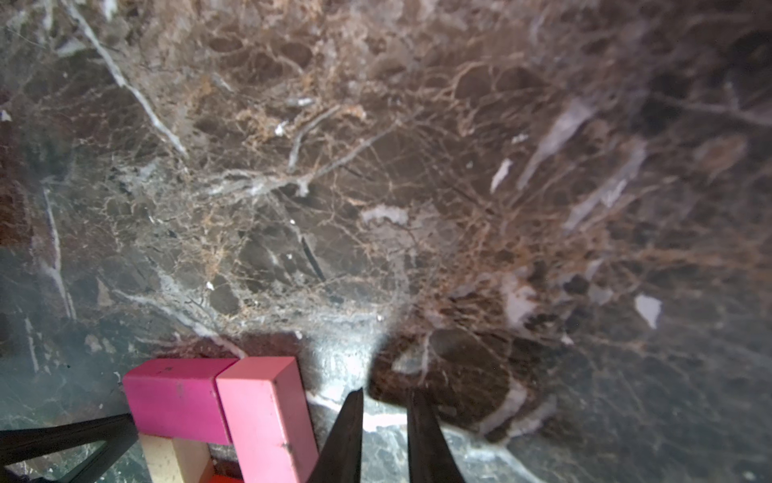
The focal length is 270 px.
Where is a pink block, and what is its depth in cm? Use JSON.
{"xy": [258, 386], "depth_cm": 10.0}
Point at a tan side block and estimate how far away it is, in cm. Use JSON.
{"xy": [178, 458], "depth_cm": 12.6}
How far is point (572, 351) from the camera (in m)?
0.078
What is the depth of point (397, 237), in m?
0.088
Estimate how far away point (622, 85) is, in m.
0.064
